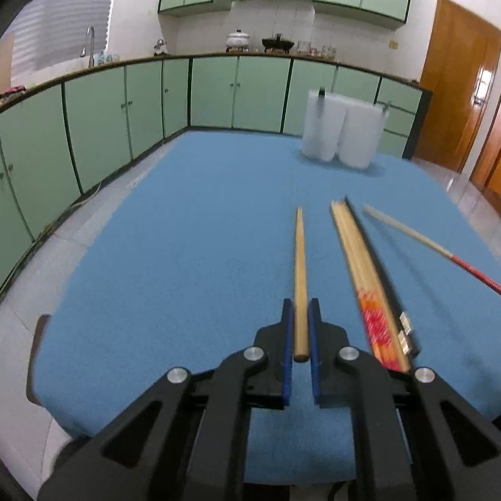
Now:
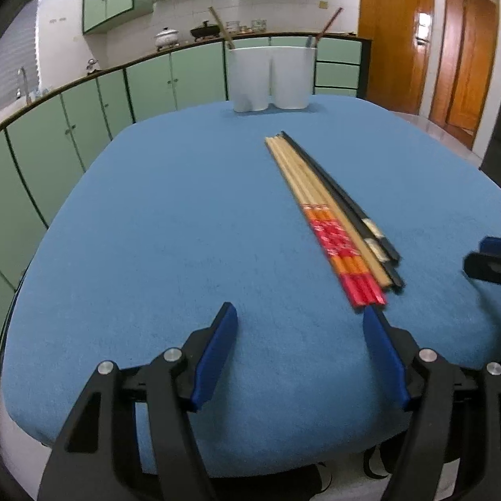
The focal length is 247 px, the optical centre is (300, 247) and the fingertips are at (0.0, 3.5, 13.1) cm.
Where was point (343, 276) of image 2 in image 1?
[378, 360]
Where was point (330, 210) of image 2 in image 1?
[378, 300]
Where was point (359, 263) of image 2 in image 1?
[391, 352]
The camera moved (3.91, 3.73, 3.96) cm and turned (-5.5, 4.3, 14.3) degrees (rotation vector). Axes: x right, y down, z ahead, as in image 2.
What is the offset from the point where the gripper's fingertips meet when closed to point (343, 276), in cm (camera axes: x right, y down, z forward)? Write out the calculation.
In image 1: (378, 360)
Lens distortion: too large to triangulate
Depth ~ 13.8 cm
Right of the camera = (x - centre x) * depth / focal length = (343 - 300) * 13.8 / 247 = 2.4 cm
Down from the camera = (y - centre y) * depth / focal length = (276 - 247) * 13.8 / 247 = 1.6 cm
Offset = (right, down, depth) - fingertips = (2.4, 1.6, 13.8) - (0.0, 3.5, 13.1) = (2.4, -1.9, 0.7) cm
Between the fingers? maybe
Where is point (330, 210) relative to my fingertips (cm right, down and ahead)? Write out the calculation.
In image 1: (378, 300)
Lens distortion: small
Without the rotation = (378, 300) rotated by (5.5, -4.3, -14.3) degrees = (365, 257)
Disparity in y = 257 - 210 = 47 px
Pixels from centre = 257 - 247 = 10 px
Depth = (focal length * move down - pixels from centre * move ahead) / disparity = (247 * 3.73 - 10 * 3.96) / 47 = (921.31 - 39.6) / 47 = 881.71 / 47 = 18.8 cm
Right of the camera = (x - centre x) * depth / focal length = (330 - 300) * 18.8 / 247 = 2.3 cm
Down from the camera = (y - centre y) * depth / focal length = (210 - 247) * 18.8 / 247 = -2.8 cm
Offset = (right, down, depth) - fingertips = (2.3, -2.8, 18.8) - (0.0, 3.5, 13.1) = (2.3, -6.3, 5.7) cm
Between the fingers? no
